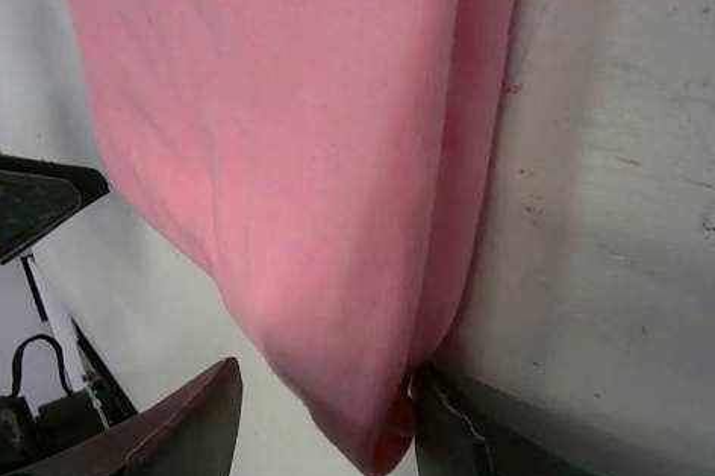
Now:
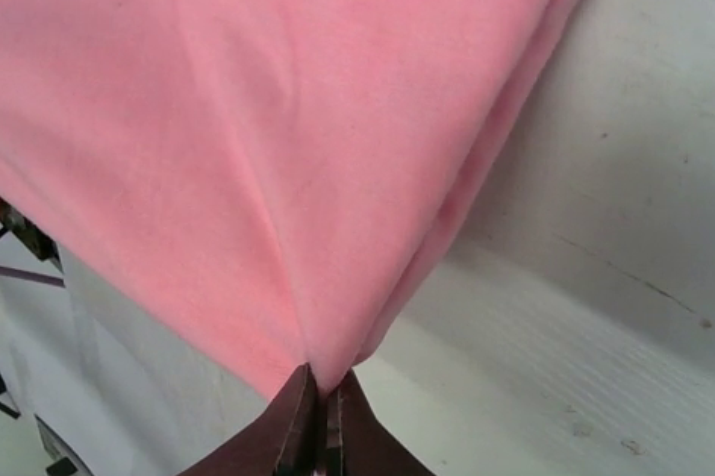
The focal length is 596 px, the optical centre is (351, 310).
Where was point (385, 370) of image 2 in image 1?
out of view
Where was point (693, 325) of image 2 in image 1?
out of view
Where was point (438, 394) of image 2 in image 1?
out of view
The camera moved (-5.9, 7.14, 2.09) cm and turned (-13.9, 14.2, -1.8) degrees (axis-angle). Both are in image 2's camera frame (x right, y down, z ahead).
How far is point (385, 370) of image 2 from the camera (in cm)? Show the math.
Same point in image 1: out of view, so can't triangulate
Depth by eye ≈ 23.9 cm
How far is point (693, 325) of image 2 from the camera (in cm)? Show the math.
Same point in image 1: out of view, so can't triangulate
Depth by eye ≈ 14.6 cm
